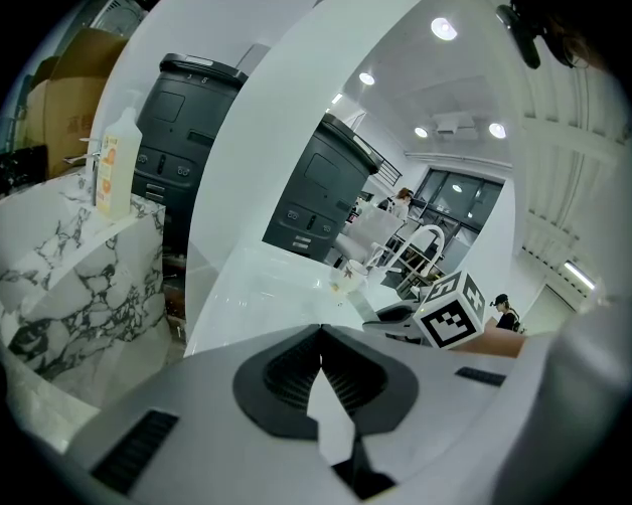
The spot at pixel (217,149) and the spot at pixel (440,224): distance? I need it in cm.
637.3
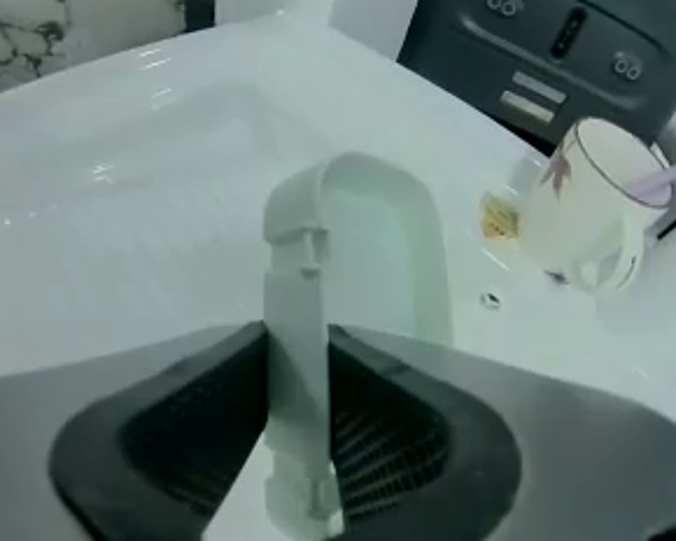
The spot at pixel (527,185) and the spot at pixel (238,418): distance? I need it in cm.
26.9
